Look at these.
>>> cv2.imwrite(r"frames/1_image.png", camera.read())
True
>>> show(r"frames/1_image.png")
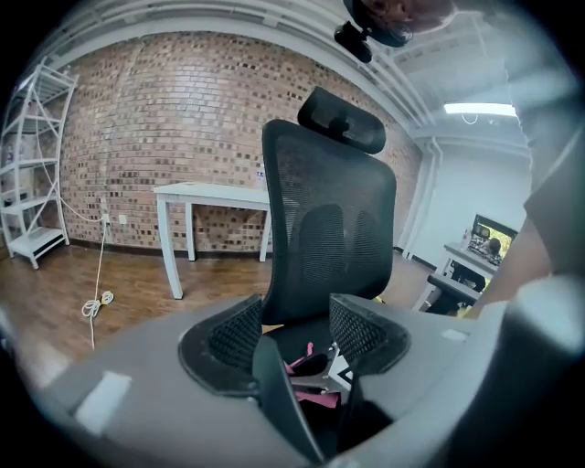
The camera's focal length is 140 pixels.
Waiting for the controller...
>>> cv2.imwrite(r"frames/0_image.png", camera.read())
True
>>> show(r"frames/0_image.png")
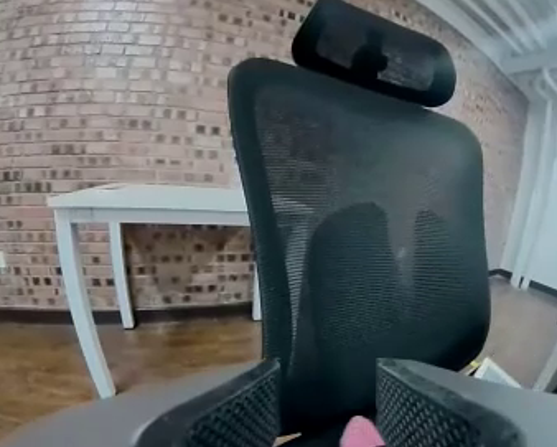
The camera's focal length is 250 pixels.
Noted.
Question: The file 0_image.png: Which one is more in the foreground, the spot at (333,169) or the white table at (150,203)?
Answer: spot at (333,169)

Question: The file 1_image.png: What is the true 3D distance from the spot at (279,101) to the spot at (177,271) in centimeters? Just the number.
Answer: 177.2

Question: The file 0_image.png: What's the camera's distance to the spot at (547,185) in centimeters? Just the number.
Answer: 171.3

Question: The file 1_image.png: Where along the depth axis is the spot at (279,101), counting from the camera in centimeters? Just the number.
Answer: 100.0

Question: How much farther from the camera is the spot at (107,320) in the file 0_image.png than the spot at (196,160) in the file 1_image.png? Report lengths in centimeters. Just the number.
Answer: 26.5

